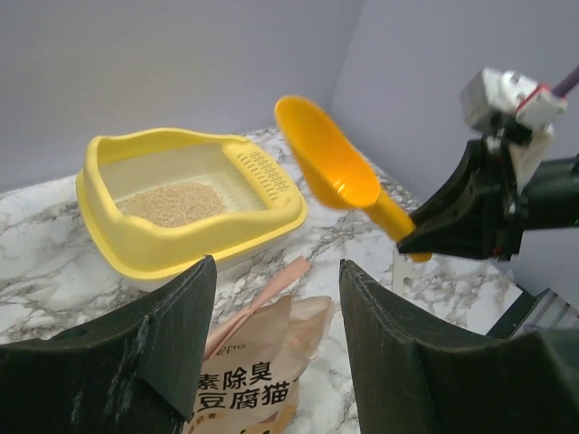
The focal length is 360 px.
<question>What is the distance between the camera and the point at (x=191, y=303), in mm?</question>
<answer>about 112 mm</answer>
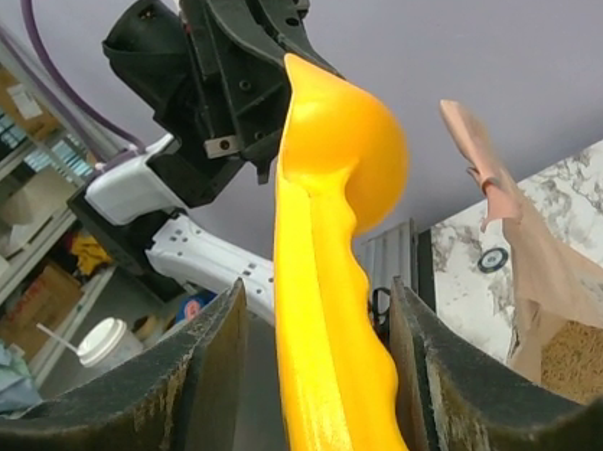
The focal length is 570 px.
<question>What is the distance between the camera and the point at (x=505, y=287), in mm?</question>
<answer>about 632 mm</answer>
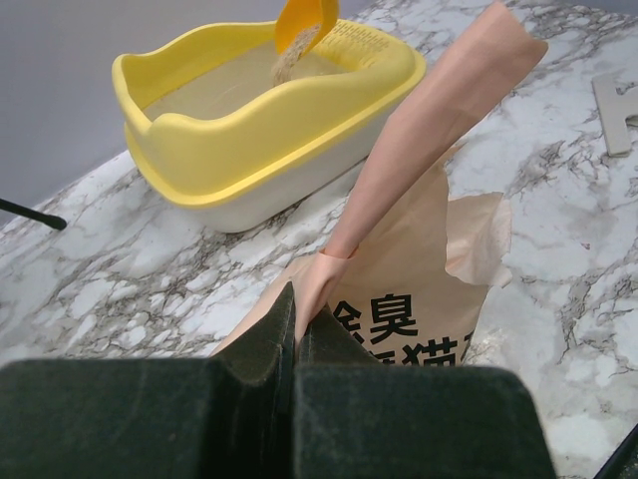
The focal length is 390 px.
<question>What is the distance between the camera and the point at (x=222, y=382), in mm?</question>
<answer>about 41 mm</answer>
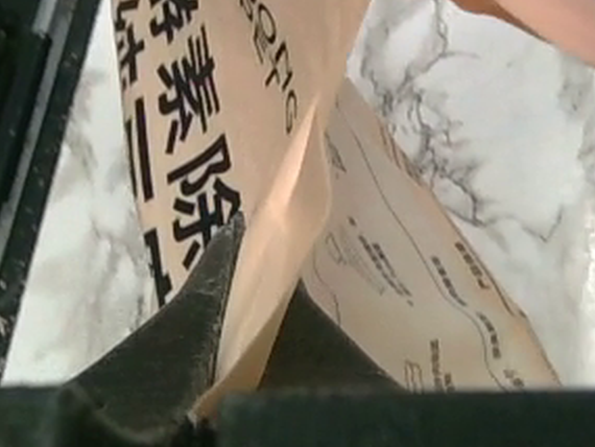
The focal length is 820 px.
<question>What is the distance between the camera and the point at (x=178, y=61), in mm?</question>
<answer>about 174 mm</answer>
